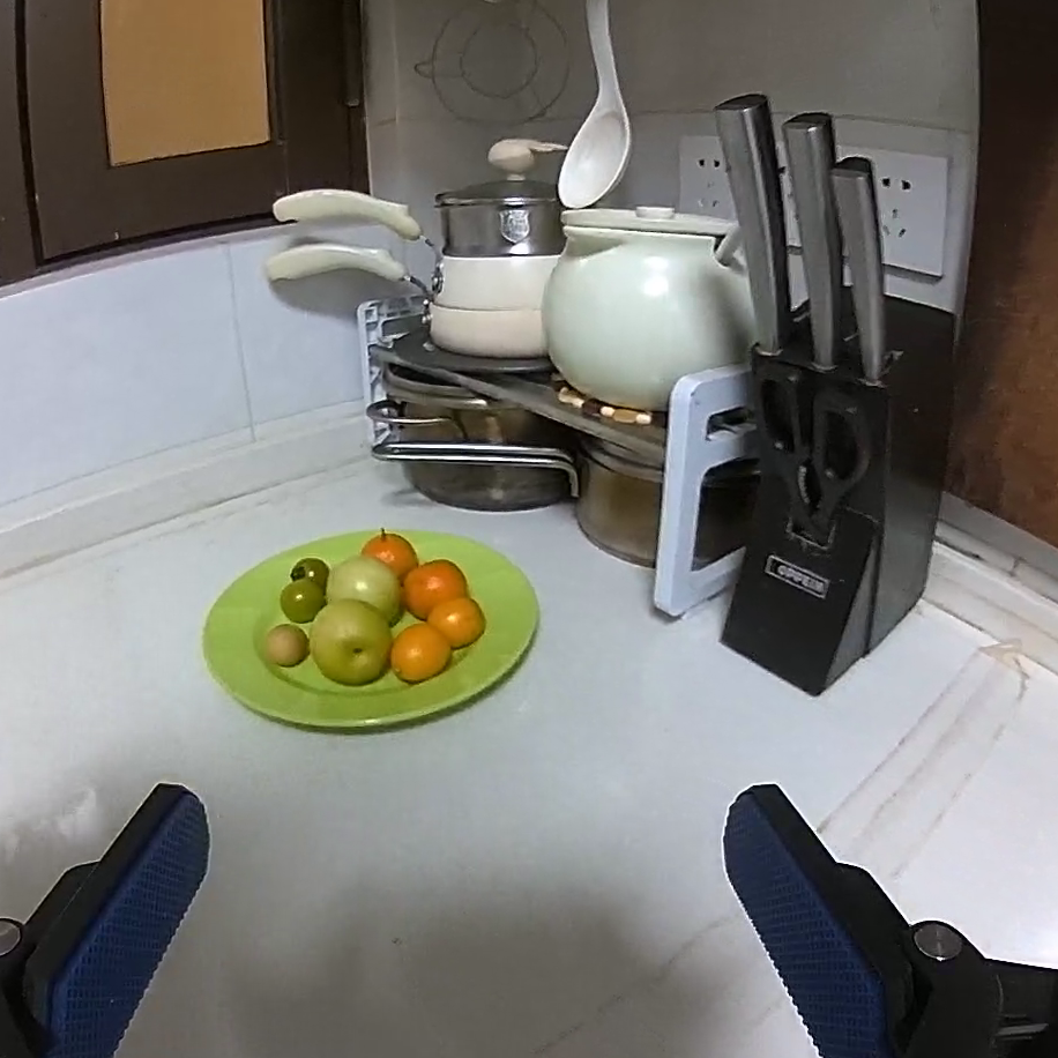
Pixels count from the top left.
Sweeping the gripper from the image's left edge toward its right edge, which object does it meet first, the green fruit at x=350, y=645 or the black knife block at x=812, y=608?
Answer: the green fruit
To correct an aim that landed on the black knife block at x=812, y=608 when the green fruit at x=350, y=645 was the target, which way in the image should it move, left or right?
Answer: left
